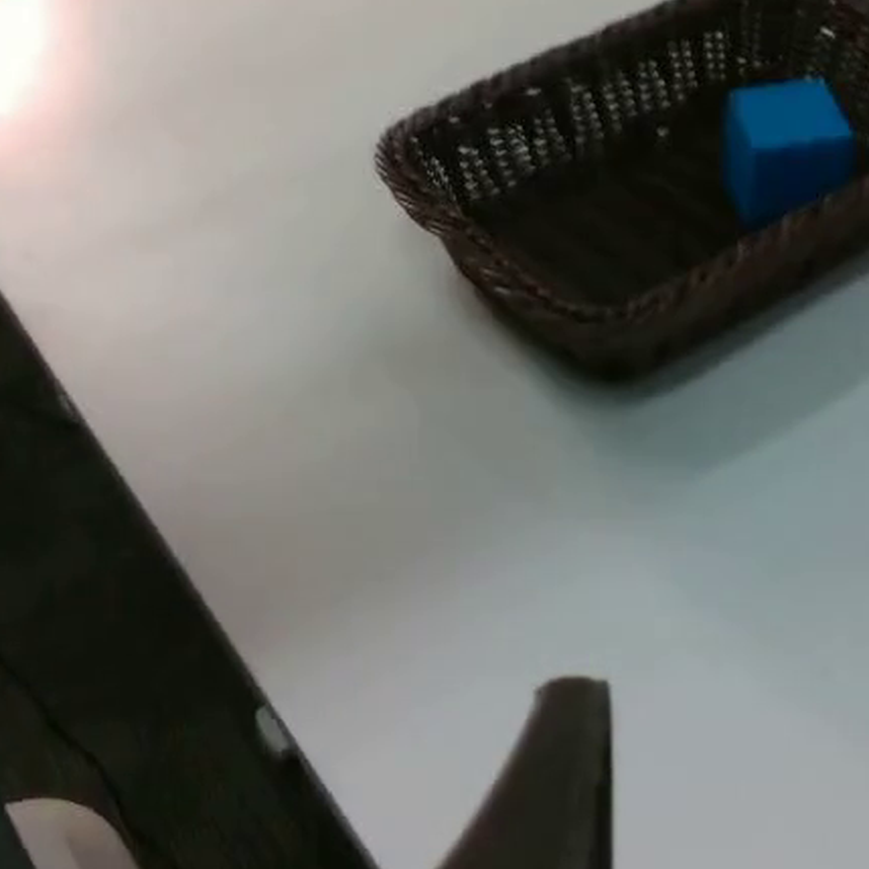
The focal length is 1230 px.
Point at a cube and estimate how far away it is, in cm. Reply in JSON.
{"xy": [784, 148], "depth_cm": 59.4}
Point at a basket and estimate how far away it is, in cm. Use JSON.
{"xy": [551, 302], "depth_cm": 52.6}
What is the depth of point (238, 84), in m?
0.768
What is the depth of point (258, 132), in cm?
73.2
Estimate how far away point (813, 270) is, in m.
0.609
